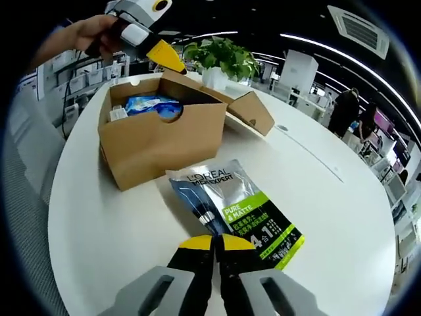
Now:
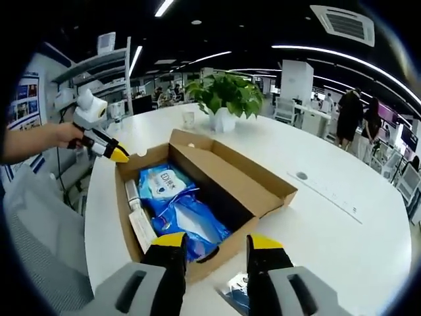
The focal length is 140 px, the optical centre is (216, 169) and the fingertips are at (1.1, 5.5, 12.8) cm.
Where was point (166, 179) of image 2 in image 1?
[151, 103]
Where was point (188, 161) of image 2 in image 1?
[175, 85]
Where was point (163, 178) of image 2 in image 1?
[149, 103]
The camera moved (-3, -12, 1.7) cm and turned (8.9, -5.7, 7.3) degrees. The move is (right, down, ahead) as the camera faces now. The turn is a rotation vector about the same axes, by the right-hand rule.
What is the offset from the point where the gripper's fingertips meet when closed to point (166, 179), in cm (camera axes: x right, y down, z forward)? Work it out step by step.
Same point in image 1: (151, 103)
Lens distortion: too large to triangulate
Depth by eye ≈ 30.6 cm
Right of the camera ≈ -11.4 cm
Down from the camera ≈ 2.4 cm
From the fingertips = (right, down, depth) - fingertips = (-11.4, 2.4, 30.6) - (1.1, 5.5, 12.8) = (-12.5, -3.1, 17.8) cm
Between the fingers? no
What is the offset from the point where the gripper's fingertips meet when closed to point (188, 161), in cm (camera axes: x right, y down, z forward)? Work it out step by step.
Same point in image 1: (175, 85)
Lens distortion: too large to triangulate
Depth by eye ≈ 27.9 cm
Right of the camera = (x - centre x) × depth / focal length = (188 - 216) × 27.9 / 140 = -5.6 cm
Down from the camera = (y - centre y) × depth / focal length = (161 - 169) × 27.9 / 140 = -1.6 cm
From the fingertips = (right, down, depth) - fingertips = (-5.6, -1.6, 27.9) - (1.1, 5.5, 12.8) = (-6.7, -7.1, 15.1) cm
Between the fingers? no
